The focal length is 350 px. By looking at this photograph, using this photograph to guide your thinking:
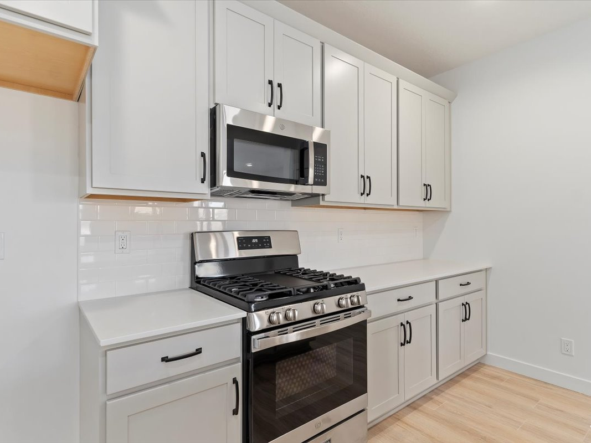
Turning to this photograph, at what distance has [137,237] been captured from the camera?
5.90 ft

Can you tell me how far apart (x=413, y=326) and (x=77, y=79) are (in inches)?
94.0

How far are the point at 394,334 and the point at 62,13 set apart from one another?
2293 mm

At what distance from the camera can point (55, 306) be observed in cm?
159

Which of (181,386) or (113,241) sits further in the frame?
(113,241)

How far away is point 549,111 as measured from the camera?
2.90m

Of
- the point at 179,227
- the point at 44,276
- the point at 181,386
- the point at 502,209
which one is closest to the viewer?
the point at 181,386

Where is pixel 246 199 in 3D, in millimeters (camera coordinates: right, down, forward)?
(-320, -145, 2230)

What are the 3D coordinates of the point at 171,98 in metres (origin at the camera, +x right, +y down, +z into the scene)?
(-0.59, -0.58, 1.62)

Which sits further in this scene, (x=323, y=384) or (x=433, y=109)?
(x=433, y=109)

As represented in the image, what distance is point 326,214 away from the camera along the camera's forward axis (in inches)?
108

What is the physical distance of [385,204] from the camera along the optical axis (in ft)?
9.09

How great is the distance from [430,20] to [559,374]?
291cm

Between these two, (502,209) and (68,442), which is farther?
(502,209)

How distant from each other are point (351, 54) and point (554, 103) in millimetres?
1730

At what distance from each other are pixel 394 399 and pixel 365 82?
86.8 inches

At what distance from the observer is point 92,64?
1.41 m

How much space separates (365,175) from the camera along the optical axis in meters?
2.60

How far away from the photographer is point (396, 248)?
134 inches

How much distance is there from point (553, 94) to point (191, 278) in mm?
3123

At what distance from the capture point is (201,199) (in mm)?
1750

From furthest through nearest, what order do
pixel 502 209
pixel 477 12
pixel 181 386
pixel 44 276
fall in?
pixel 502 209 → pixel 477 12 → pixel 44 276 → pixel 181 386

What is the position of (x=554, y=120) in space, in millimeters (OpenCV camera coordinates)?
(2076, -808, 2873)
